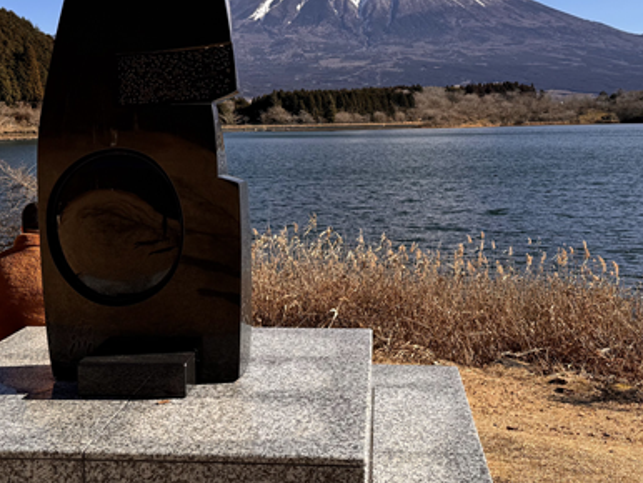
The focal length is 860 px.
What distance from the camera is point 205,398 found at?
414 cm

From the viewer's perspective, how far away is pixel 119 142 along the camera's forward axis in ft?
14.2

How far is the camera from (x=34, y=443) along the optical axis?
3.49 metres

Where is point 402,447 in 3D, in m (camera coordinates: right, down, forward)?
(0.41, 1.04, 4.54)

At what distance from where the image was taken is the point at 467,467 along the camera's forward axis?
4282mm

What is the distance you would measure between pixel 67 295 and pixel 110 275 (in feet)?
0.82

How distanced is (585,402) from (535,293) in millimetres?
2385

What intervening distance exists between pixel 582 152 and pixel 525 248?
42528 millimetres

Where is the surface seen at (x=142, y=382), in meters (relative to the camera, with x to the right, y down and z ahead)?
(-0.86, 0.67, 4.18)

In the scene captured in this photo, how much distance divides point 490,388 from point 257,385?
400 cm

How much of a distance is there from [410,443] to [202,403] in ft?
3.86

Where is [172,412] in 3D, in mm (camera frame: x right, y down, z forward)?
(-672, 760, 3916)

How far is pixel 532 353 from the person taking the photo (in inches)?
356

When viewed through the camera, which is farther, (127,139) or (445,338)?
(445,338)

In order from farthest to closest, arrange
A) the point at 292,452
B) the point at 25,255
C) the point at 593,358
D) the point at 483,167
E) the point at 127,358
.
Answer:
1. the point at 483,167
2. the point at 593,358
3. the point at 25,255
4. the point at 127,358
5. the point at 292,452

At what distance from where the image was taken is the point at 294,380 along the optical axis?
444cm

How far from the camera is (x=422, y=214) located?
26.4 meters

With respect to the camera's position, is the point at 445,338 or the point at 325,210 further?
the point at 325,210

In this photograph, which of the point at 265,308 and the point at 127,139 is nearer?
the point at 127,139

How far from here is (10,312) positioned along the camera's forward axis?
221 inches

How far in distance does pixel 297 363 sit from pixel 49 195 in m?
1.61

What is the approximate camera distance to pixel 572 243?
65.0 ft

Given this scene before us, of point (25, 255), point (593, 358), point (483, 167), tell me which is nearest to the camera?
point (25, 255)
